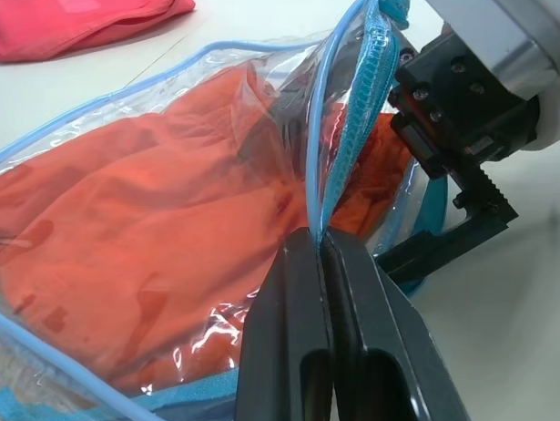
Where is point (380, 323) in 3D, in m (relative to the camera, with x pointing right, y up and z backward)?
(0.017, -0.019, -0.060)

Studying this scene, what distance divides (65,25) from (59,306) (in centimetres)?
42.7

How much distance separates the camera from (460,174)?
15.1 cm

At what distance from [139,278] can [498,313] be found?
6.27 inches

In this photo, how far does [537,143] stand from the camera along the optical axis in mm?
149

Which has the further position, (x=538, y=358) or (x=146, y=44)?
(x=146, y=44)

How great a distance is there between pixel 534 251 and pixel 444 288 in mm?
62

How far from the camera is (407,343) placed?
5.9 cm

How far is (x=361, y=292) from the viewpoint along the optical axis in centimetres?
6.5

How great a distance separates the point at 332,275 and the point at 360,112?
4.9 centimetres

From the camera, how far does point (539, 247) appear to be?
192 millimetres

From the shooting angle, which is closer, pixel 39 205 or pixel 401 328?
pixel 401 328

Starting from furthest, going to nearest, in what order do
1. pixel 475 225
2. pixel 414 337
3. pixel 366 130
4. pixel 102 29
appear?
pixel 102 29 > pixel 475 225 > pixel 366 130 > pixel 414 337

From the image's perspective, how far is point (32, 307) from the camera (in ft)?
0.43

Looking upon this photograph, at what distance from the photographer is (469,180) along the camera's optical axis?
15.0 centimetres

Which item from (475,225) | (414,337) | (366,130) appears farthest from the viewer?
(475,225)

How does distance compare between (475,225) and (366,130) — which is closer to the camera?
(366,130)

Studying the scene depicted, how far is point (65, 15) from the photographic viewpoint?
0.43m

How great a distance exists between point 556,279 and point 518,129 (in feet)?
0.30

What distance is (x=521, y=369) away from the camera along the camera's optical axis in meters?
0.15

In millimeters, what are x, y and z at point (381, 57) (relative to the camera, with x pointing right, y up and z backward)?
(28, 43, -101)

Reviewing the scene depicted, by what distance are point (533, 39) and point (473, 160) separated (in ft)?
0.21

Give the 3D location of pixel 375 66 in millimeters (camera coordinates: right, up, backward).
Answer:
(27, 40, -100)
